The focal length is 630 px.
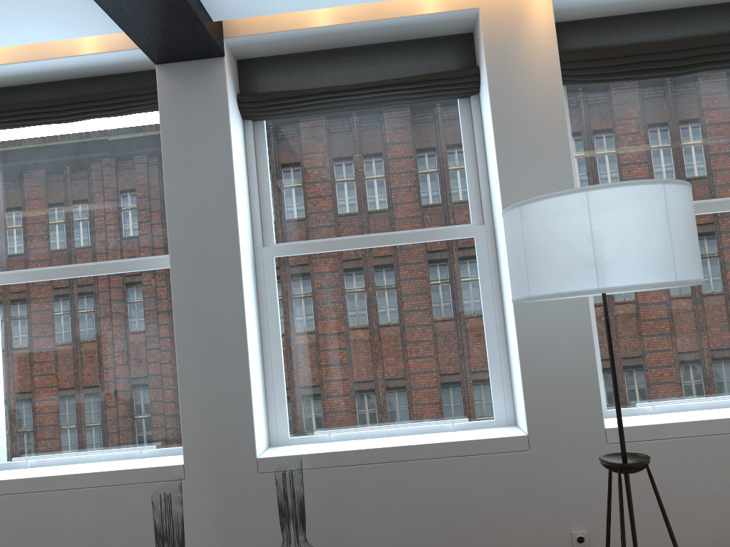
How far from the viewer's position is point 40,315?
3.83 metres

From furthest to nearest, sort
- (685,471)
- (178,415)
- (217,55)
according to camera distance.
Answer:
(178,415) → (217,55) → (685,471)

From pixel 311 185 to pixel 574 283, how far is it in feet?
6.72

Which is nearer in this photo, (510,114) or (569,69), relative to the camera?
(510,114)

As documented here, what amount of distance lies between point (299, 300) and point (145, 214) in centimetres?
110

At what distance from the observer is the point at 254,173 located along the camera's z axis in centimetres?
382

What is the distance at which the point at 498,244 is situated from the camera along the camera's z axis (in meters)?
3.61

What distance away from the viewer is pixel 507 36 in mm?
3459

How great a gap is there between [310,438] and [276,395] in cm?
32

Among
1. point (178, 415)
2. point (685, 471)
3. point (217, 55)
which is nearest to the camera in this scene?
point (685, 471)

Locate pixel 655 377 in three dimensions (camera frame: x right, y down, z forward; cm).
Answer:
(166, 59, 361)

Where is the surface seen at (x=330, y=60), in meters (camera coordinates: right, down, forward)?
(-0.21, -1.28, 3.80)

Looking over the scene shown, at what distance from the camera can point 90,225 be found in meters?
3.90

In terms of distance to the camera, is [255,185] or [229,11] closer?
[229,11]

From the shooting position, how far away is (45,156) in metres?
3.95

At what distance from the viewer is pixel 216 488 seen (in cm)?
336

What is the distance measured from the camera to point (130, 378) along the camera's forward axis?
12.4 feet

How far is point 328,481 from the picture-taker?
3334 mm

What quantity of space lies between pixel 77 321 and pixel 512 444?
2633 mm

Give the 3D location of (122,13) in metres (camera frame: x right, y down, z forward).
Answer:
(-1.14, -1.23, 2.98)

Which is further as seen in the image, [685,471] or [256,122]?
[256,122]

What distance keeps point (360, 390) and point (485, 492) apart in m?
0.89

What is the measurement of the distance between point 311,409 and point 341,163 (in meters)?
1.48
